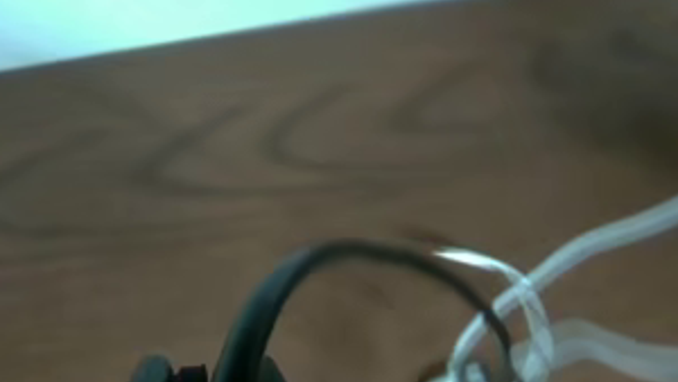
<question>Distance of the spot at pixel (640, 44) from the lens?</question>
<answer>671 millimetres</answer>
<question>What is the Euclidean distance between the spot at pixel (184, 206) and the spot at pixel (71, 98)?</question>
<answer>113 millimetres</answer>
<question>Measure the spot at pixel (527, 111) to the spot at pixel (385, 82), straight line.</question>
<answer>113 millimetres</answer>
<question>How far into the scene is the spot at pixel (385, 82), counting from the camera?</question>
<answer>572 millimetres</answer>
